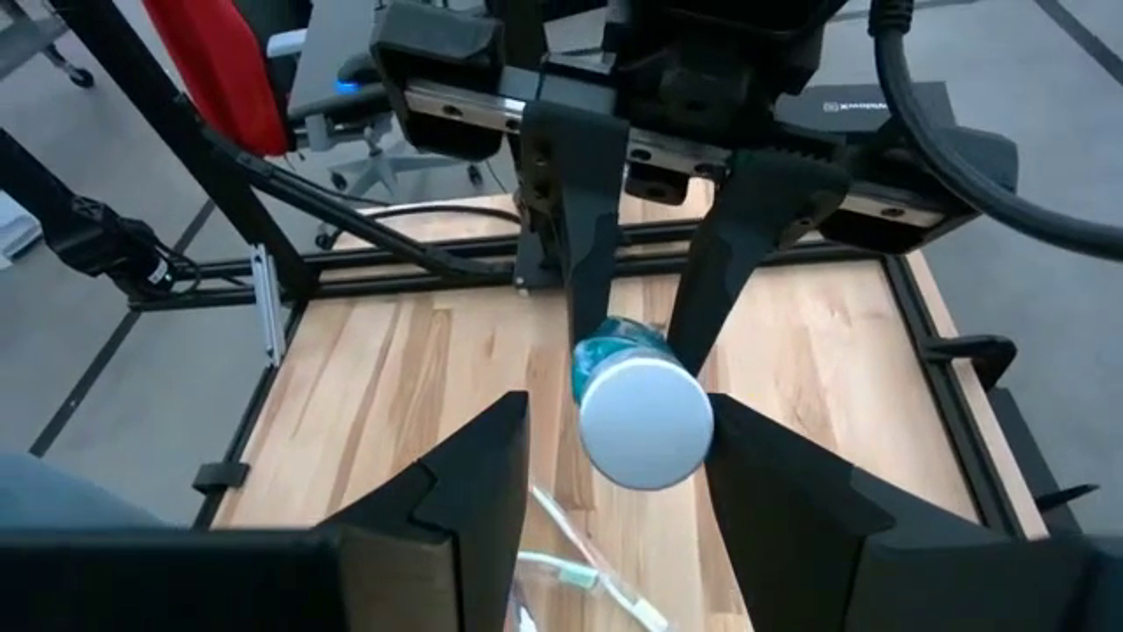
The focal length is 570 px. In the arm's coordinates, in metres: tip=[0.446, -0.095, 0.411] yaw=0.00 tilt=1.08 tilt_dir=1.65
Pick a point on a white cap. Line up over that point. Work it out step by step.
White cap: at (644, 413)
Where the gripper would land: (616, 416)
Error right in the picture ≈ 0.006 m
Error up in the picture ≈ -0.009 m
Picture right, in the arm's axes = (cos(yaw), sin(yaw)) = (cos(0.00), sin(0.00)) = (1.000, 0.000)
Picture up, in the arm's axes = (-sin(yaw), cos(yaw)) = (0.000, 1.000)
Move = error right × picture right + error up × picture up = 0.006 × (1.000, 0.000) + (-0.009) × (0.000, 1.000) = (0.006, -0.009) m
Target = tip + move = (0.446, -0.095) + (0.006, -0.009) = (0.452, -0.104) m
Distance to move = √(0.006² + (-0.009)²) = 0.011 m
Lined up before moving (within 0.02 m)? 0.011 < 0.02, so yes
